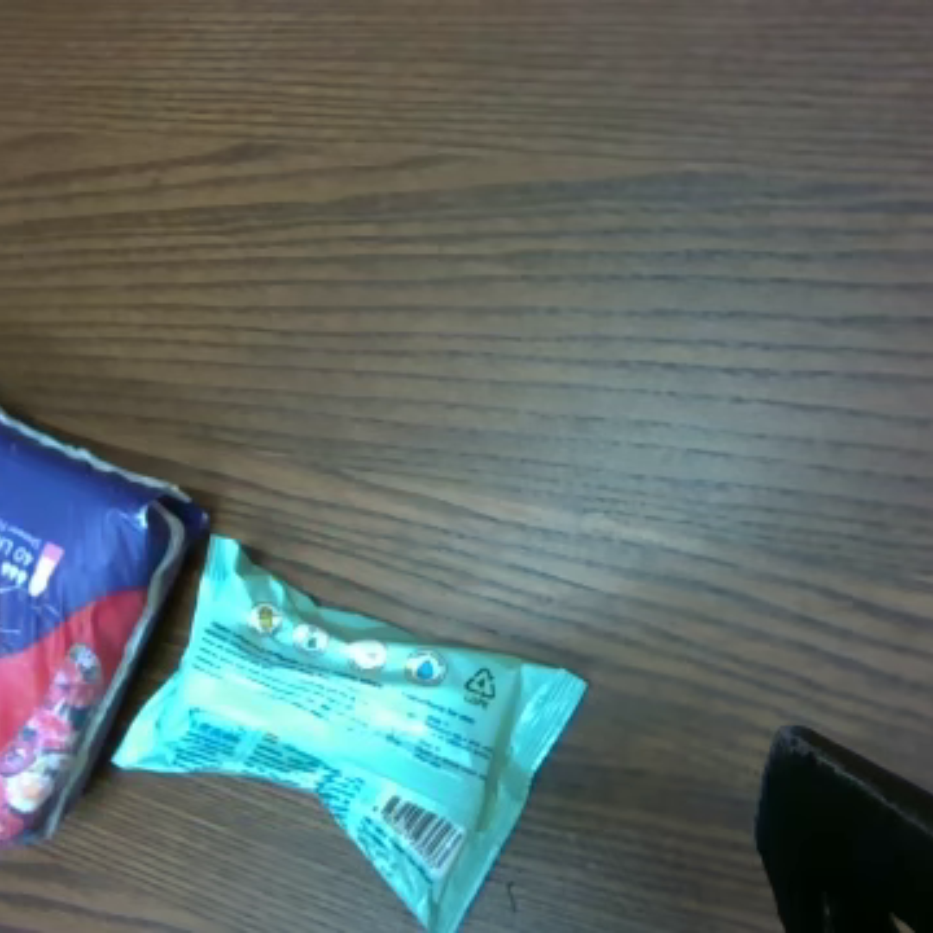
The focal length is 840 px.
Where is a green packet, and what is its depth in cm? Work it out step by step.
Position in the image: (397, 724)
Endpoints: (192, 639), (519, 812)
Apparent size = √((519 - 192)² + (812 - 639)²) = 370 px
Physical size ≈ 11.4 cm
Distance = focal length × physical size / apparent size = 840 × 11.4 / 370 = 25.9 cm
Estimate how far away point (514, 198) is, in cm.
29.6
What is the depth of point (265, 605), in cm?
27.5
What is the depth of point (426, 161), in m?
0.308
